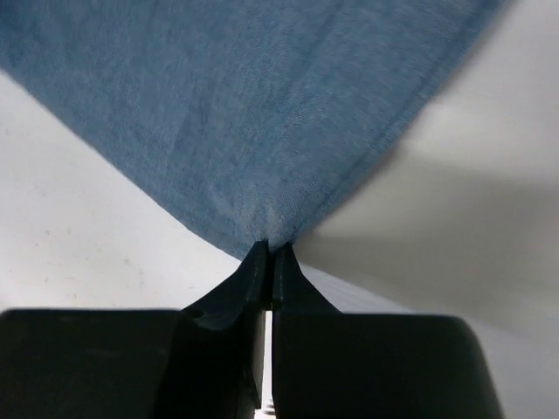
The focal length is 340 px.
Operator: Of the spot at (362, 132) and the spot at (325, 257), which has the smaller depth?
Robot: That's the spot at (362, 132).
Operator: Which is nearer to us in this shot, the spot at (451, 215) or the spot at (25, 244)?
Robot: the spot at (451, 215)
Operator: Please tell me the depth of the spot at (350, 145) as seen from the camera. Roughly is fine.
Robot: About 0.12 m from the camera.
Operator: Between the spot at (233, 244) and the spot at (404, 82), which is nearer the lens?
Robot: The spot at (404, 82) is in front.
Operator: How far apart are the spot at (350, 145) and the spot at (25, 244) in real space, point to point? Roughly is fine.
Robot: ~0.26 m
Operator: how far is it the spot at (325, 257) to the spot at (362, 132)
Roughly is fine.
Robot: Just about 0.05 m.
